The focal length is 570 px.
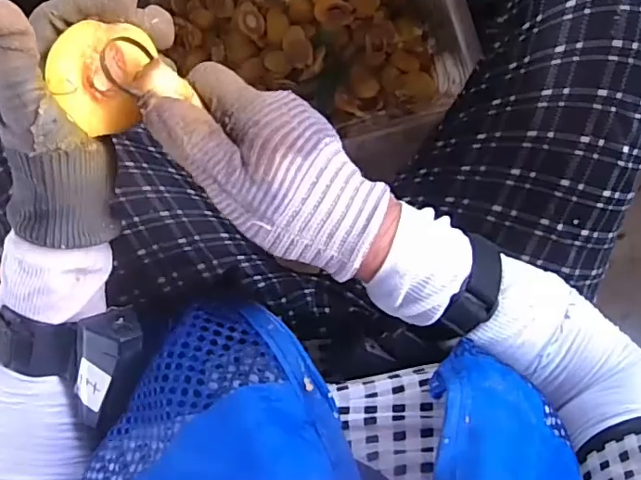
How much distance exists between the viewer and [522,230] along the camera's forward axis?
334mm

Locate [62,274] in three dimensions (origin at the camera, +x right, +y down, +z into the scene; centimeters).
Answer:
(-13.7, 2.1, 28.3)

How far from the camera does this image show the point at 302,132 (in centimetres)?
28.2

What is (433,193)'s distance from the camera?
37.5cm

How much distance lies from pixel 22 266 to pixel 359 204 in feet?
0.594

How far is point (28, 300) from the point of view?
278mm

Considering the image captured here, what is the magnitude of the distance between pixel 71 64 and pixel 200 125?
74 millimetres

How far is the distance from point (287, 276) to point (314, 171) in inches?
6.10

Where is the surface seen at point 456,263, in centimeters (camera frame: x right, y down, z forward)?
(7.3, 1.3, 29.8)

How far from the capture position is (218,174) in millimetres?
267

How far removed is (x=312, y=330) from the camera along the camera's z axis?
1.218ft

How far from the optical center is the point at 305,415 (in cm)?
24.5

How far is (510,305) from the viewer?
0.305 meters

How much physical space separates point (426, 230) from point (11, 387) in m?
0.251

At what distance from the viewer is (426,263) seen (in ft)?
0.961

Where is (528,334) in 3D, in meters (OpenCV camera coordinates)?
(0.119, 0.054, 0.305)
